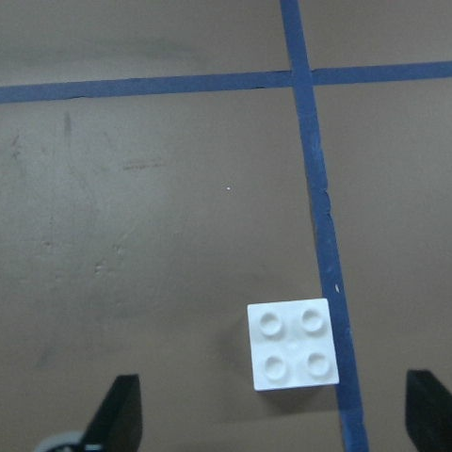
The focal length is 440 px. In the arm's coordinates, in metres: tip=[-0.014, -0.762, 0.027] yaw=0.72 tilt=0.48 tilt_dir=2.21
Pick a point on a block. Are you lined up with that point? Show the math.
Block: pixel (289, 331)
Going straight down, the gripper lands at: (269, 383)
Offset right in the image ≈ 0.008 m
Offset up in the image ≈ 0.018 m
Image right, in the arm's axes = (cos(yaw), sin(yaw)) = (cos(0.72), sin(0.72)) = (0.752, 0.659)
Image up, in the arm's axes = (-sin(yaw), cos(yaw)) = (-0.659, 0.752)
Move = offset right × image right + offset up × image up = 0.008 × (0.752, 0.659) + 0.018 × (-0.659, 0.752) = (-0.006, 0.019) m
Goal = tip + move = (-0.014, -0.762) + (-0.006, 0.019) = (-0.020, -0.743) m
Length of the move = √((-0.006)² + 0.019²) = 0.01992 m
Lined up (within 0.02 m)? 0.01992 < 0.02, so yes
